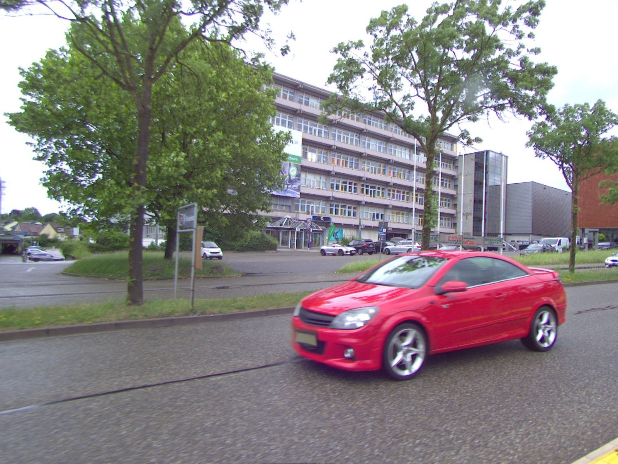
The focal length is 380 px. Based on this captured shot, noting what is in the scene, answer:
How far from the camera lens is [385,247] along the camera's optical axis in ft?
135

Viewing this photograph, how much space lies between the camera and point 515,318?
5.22 m

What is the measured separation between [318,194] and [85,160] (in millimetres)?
51559

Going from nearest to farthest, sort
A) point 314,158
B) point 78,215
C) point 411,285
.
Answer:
point 411,285
point 78,215
point 314,158

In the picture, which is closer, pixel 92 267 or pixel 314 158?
pixel 92 267

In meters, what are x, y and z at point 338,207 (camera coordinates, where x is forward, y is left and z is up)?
(68.36, -5.34, 4.30)

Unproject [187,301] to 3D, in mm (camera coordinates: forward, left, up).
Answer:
(8072, 2612, -1426)

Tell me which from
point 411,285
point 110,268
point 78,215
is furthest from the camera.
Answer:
point 78,215

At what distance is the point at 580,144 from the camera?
1671 centimetres

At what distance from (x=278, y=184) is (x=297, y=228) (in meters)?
37.7

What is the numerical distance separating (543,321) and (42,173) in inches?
836

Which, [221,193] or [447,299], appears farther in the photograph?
[221,193]

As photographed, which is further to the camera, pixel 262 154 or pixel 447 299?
pixel 262 154

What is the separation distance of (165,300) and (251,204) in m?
10.8

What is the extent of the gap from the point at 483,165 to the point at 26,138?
90.2 ft

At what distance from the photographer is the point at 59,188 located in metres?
15.2

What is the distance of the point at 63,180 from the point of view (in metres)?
15.7

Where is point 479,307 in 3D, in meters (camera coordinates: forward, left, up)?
(4.85, -2.16, -0.92)

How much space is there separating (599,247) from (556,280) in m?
45.5

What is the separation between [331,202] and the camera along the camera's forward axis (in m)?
67.6

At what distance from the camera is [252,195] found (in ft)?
61.4

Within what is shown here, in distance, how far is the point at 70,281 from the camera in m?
13.2

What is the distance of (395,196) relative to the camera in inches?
3077
